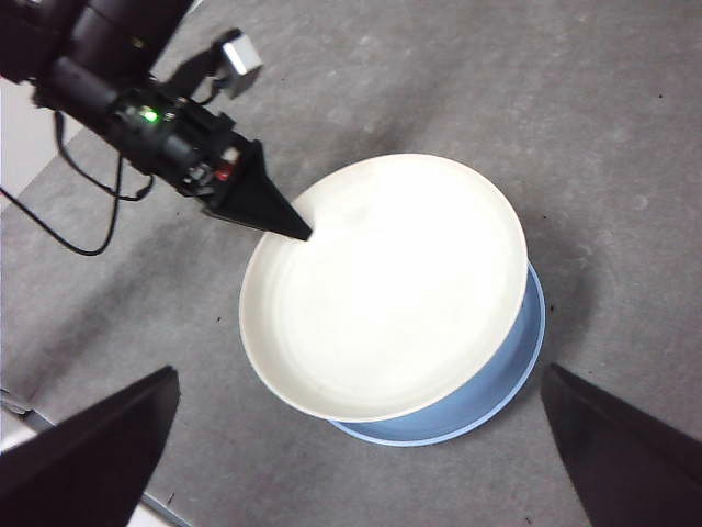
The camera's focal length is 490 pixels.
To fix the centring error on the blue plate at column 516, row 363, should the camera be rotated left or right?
right

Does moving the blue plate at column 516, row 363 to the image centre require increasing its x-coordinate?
no

